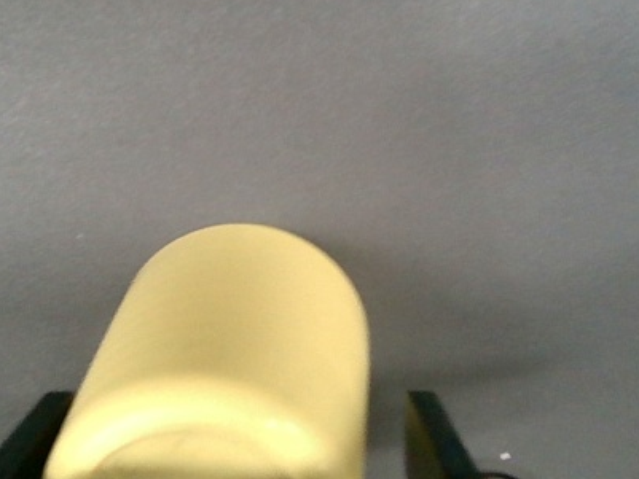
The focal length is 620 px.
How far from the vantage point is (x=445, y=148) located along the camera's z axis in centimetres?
17.4

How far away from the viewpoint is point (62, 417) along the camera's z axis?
144 mm

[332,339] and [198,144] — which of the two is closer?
[332,339]

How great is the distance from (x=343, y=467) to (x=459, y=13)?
120 millimetres

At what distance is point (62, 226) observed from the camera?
0.172 m

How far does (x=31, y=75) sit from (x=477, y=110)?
0.406ft

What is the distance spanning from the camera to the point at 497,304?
185mm

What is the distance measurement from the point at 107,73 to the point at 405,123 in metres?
0.083

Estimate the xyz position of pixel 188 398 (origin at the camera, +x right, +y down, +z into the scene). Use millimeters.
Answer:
(-22, 26, 102)

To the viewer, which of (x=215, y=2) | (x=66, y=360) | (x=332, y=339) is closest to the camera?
(x=332, y=339)

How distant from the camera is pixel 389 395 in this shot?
19.0 centimetres

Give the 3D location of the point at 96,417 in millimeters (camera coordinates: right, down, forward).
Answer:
(-39, 31, 106)

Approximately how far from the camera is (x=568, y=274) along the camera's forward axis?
185 mm

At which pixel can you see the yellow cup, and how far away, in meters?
[217,406], 0.102 meters

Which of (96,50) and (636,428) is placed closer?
(96,50)

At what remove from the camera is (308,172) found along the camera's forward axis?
0.173m

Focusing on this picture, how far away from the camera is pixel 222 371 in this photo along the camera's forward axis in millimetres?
108

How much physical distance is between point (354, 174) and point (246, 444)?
91 mm
